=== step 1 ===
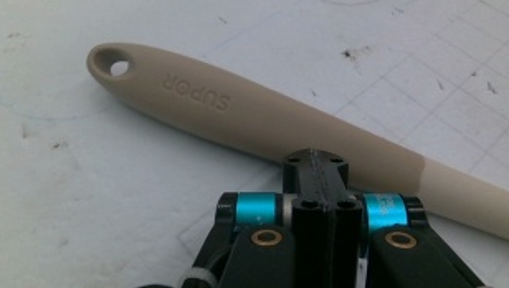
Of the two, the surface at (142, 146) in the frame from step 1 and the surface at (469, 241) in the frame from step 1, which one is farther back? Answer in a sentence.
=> Checking the surface at (142, 146) in the frame from step 1 against the surface at (469, 241) in the frame from step 1, the farther from the camera turns out to be the surface at (142, 146) in the frame from step 1.
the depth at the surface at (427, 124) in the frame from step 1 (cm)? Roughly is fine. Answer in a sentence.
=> As far as I can tell, the surface at (427, 124) in the frame from step 1 is 13 cm from the camera.
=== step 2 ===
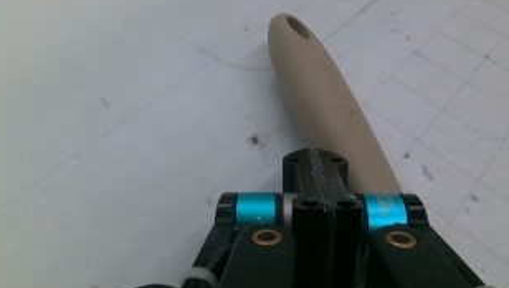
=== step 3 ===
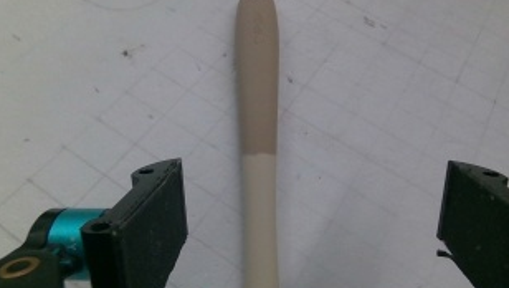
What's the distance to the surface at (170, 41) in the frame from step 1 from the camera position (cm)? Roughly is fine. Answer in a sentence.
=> From the lens, the surface at (170, 41) in the frame from step 1 is about 16 cm away.
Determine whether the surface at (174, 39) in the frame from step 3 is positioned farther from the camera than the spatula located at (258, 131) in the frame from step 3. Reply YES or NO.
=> YES
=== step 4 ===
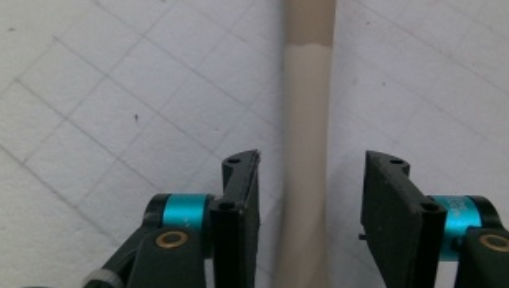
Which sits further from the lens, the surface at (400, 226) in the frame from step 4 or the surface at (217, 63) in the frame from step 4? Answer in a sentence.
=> Of the surface at (217, 63) in the frame from step 4 and the surface at (400, 226) in the frame from step 4, the camera is farther from the surface at (217, 63) in the frame from step 4.
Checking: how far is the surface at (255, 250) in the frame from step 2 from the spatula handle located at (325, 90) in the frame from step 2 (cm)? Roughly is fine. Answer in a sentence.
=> The spatula handle located at (325, 90) in the frame from step 2 lies at a distance from the surface at (255, 250) in the frame from step 2 of about 5 cm.
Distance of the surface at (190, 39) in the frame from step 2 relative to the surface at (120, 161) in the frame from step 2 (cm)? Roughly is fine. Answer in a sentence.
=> A straight line from the surface at (120, 161) in the frame from step 2 to the surface at (190, 39) in the frame from step 2 would be 6 cm long.
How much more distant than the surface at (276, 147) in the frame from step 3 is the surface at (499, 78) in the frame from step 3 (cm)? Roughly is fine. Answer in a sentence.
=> The additional distance from the camera to the surface at (499, 78) in the frame from step 3, beyond the surface at (276, 147) in the frame from step 3, is 3 cm.
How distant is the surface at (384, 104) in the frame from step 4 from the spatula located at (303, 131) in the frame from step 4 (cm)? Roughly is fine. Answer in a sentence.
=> The real-world distance between the spatula located at (303, 131) in the frame from step 4 and the surface at (384, 104) in the frame from step 4 is approximately 3 cm.
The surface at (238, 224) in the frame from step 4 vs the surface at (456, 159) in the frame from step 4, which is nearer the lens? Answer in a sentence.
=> Between the surface at (238, 224) in the frame from step 4 and the surface at (456, 159) in the frame from step 4, the one closer to the camera is the surface at (238, 224) in the frame from step 4.
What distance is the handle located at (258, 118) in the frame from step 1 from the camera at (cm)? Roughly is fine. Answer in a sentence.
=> The photo places the handle located at (258, 118) in the frame from step 1 at a depth of 10 cm.
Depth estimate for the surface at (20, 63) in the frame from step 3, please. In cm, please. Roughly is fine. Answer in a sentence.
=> The depth of the surface at (20, 63) in the frame from step 3 is 19 cm.
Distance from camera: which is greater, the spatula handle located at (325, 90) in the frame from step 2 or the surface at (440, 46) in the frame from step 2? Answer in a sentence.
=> Out of the spatula handle located at (325, 90) in the frame from step 2 and the surface at (440, 46) in the frame from step 2, the one further from the camera is the surface at (440, 46) in the frame from step 2.
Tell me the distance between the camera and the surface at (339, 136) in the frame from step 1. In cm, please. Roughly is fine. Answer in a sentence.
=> The range from the camera to the surface at (339, 136) in the frame from step 1 is 10 cm.
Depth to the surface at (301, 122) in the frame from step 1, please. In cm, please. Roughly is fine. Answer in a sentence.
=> From the lens, the surface at (301, 122) in the frame from step 1 is about 10 cm away.
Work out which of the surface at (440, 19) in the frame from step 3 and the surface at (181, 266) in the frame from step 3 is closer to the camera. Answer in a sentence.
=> Between the surface at (440, 19) in the frame from step 3 and the surface at (181, 266) in the frame from step 3, the one more in the foreground is the surface at (181, 266) in the frame from step 3.
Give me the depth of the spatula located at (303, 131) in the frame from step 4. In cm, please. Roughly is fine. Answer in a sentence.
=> The spatula located at (303, 131) in the frame from step 4 appears at a camera distance of 12 cm.
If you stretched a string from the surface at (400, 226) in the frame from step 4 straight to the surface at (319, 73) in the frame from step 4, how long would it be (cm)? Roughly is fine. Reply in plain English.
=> Straight-line distance, the surface at (400, 226) in the frame from step 4 to the surface at (319, 73) in the frame from step 4: 7 cm.
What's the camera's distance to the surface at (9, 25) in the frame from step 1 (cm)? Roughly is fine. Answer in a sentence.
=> The surface at (9, 25) in the frame from step 1 appears at a camera distance of 17 cm.
